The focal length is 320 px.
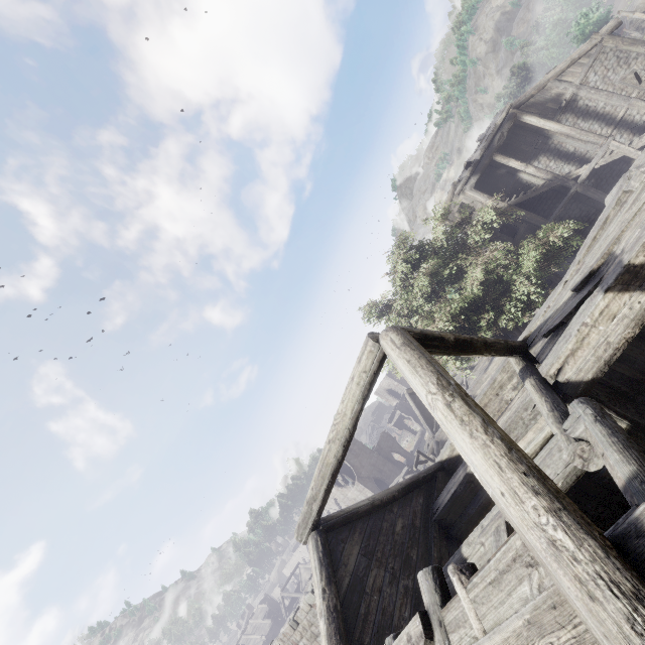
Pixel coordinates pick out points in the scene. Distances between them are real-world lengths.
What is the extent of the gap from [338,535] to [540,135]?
960 inches

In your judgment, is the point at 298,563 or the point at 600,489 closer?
the point at 600,489

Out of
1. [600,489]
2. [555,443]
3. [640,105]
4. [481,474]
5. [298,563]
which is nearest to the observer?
[481,474]

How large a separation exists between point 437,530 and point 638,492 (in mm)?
5732

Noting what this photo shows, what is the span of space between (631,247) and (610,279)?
2.07ft

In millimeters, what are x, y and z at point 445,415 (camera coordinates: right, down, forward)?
(1296, 978, 3385)

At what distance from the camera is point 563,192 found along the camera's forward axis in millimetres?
19891

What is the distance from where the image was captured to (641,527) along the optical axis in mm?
2123

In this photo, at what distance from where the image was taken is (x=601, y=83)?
18188 millimetres

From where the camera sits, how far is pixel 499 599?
2.81 meters

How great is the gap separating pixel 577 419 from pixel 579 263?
4.92 metres

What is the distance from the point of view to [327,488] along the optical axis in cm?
637

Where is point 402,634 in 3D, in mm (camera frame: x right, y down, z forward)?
(864, 3362, 3477)

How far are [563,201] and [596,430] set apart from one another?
19279 millimetres

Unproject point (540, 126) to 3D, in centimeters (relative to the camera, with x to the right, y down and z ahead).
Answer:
(1224, -1100, 1809)

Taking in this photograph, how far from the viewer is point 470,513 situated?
7465mm

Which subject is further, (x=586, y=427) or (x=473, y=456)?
(x=586, y=427)

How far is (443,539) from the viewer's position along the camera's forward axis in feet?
24.9

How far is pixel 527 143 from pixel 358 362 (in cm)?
2253

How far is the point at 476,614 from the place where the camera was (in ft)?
9.68

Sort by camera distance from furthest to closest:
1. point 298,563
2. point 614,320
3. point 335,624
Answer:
point 298,563, point 614,320, point 335,624

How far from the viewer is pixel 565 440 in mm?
4629

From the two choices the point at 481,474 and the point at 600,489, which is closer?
the point at 481,474
